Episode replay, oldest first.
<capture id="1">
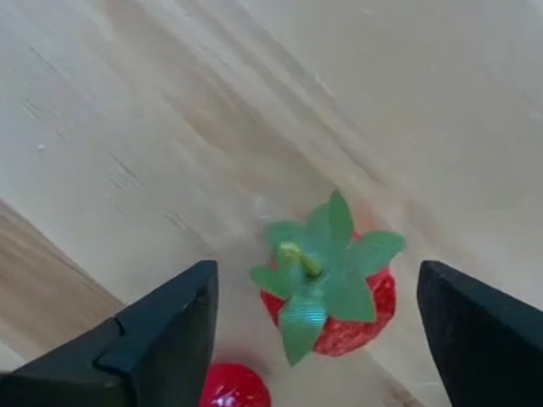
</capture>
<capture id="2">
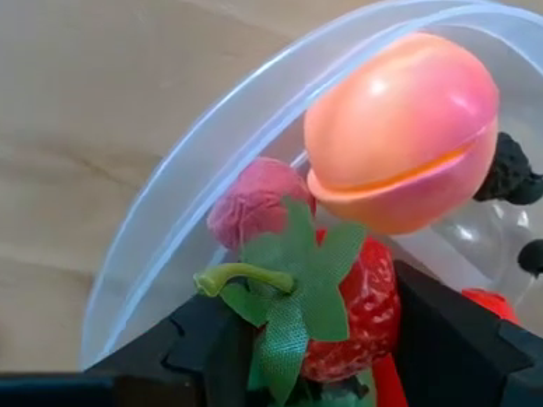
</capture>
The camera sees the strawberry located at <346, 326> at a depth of 0.082 meters.
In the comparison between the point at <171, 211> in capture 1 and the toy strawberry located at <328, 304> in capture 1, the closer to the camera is the toy strawberry located at <328, 304> in capture 1.
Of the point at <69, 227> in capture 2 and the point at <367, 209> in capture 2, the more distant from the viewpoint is the point at <69, 227> in capture 2.
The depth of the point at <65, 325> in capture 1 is 0.146 meters.
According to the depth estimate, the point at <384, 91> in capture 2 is 0.109 meters from the camera.
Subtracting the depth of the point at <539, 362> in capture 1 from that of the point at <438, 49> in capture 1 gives 0.041 meters.
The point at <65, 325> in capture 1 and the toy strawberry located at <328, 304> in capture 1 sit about 0.093 meters from each other.
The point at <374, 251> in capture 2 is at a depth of 0.092 meters.
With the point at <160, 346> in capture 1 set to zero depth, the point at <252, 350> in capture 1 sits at 0.071 meters.
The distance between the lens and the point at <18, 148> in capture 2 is 0.134 meters.
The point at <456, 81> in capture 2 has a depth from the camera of 0.106 meters.
